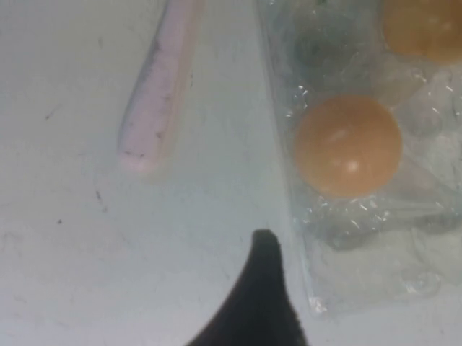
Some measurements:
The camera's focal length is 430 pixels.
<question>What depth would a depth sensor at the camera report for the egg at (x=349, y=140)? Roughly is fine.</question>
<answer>About 172 mm</answer>
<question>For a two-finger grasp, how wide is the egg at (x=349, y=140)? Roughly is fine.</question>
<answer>About 46 mm</answer>
